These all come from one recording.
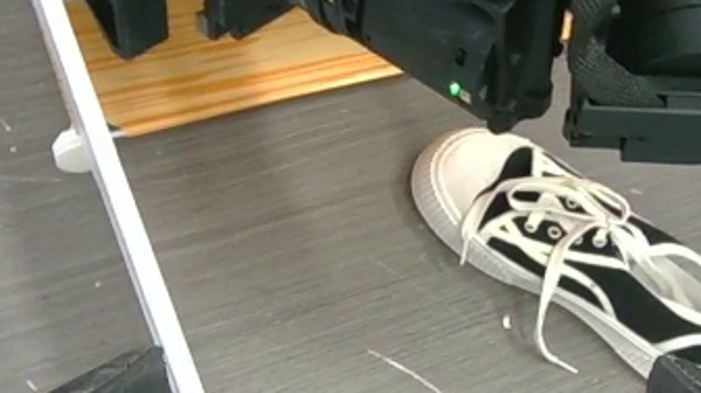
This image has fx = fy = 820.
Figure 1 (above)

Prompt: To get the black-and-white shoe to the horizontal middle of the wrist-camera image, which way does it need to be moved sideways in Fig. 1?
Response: left

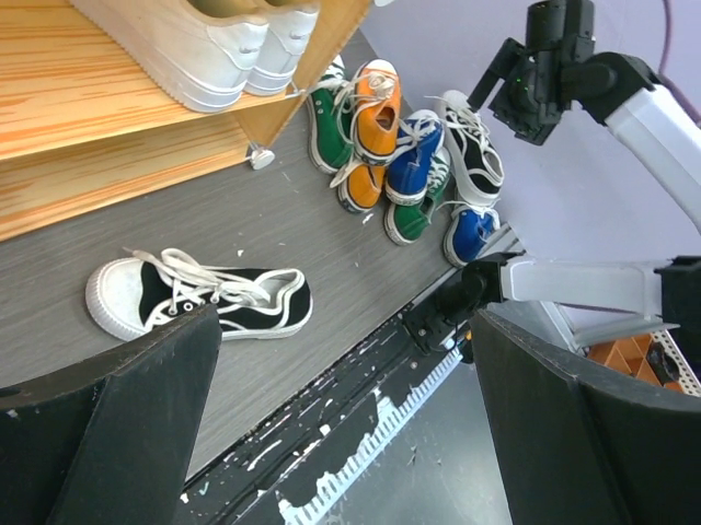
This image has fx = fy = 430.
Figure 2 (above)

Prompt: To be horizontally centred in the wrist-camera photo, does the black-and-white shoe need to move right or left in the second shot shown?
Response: right

